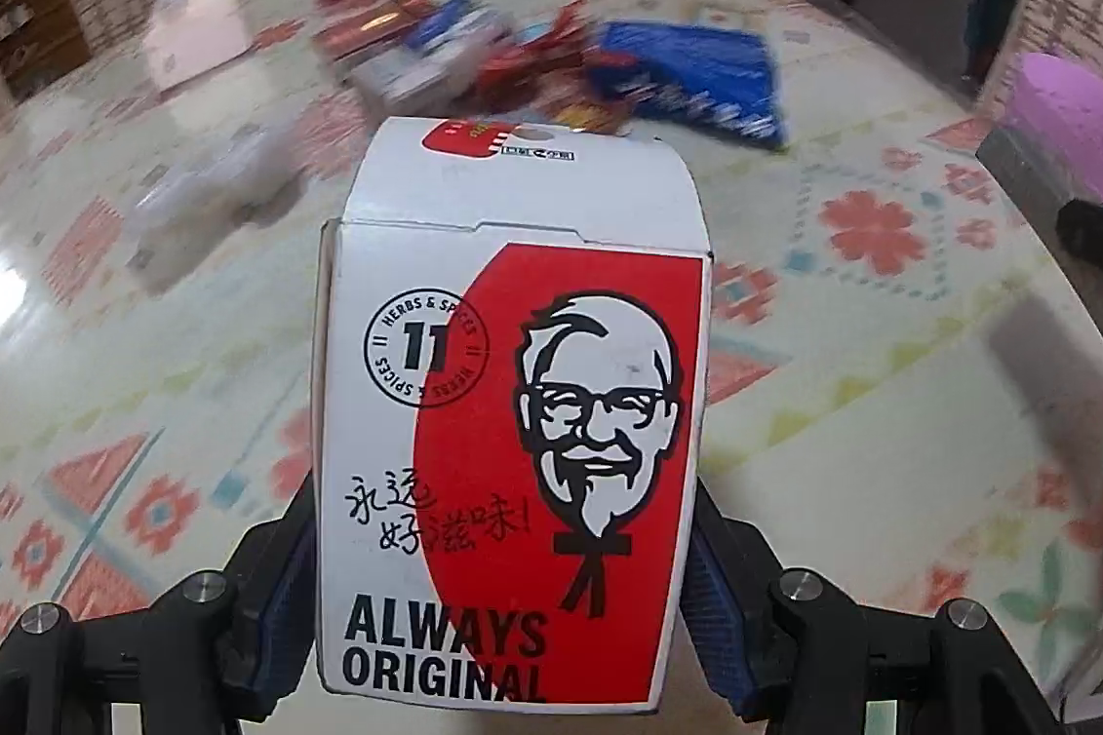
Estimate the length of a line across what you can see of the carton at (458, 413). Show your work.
Physical size ≈ 5.5 cm
Edge pixels: (313, 405), (698, 428)
Apparent size = √((698 − 313)² + (428 − 405)²) = 386 px
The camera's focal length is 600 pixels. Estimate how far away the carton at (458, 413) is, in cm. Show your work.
Depth = focal length × physical size / apparent size = 600 × 5.5 / 386 = 8.5 cm
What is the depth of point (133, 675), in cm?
5.7
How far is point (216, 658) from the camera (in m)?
0.061
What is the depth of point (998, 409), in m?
0.174
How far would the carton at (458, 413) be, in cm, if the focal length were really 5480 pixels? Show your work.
Depth = focal length × physical size / apparent size = 5480 × 5.5 / 386 = 78.1 cm
